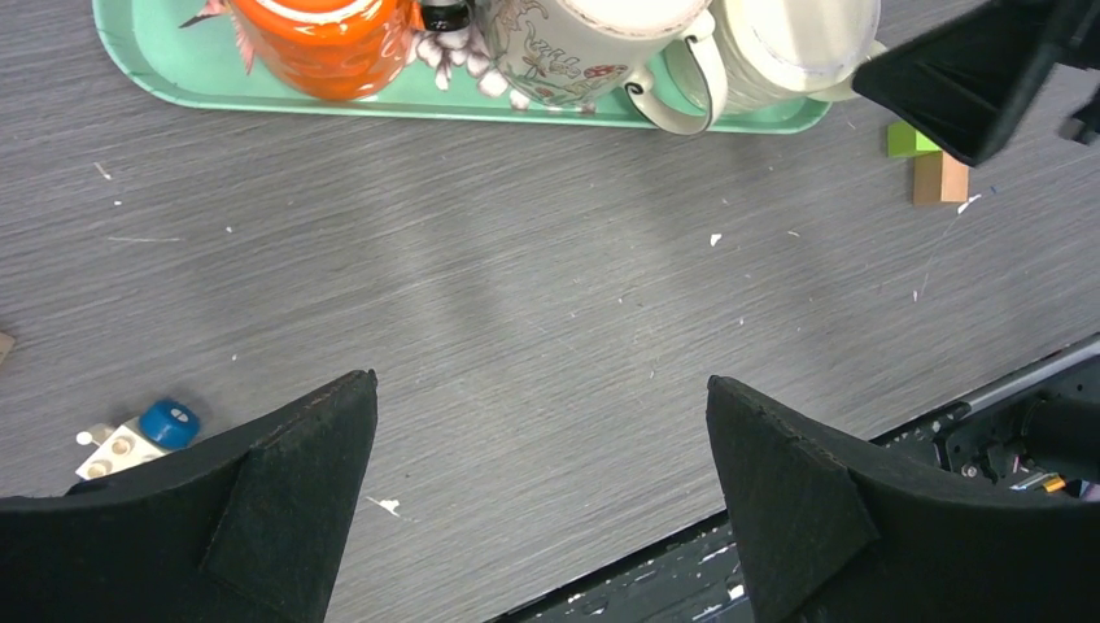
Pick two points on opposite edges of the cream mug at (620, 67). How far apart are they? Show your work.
Real size: about 12.8 cm
Edge pixels: (497, 67), (723, 67)
Size in pixels = 723 - 497 = 226 px
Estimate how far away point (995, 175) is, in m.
0.457
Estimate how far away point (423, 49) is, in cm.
33.2
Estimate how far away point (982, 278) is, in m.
0.460
